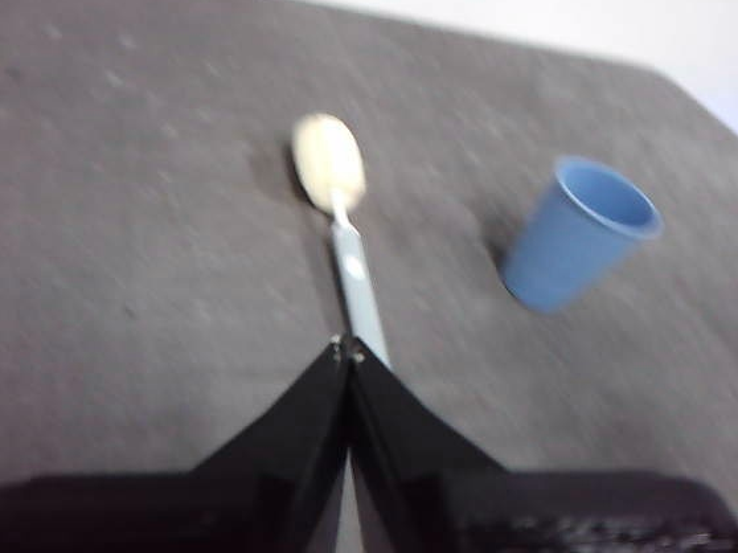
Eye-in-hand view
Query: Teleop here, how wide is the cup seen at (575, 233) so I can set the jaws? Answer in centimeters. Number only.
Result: 7.1
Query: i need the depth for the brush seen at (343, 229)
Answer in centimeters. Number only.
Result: 45.3
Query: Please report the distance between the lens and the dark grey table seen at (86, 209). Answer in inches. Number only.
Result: 16.0
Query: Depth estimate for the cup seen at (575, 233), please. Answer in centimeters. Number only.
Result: 43.3
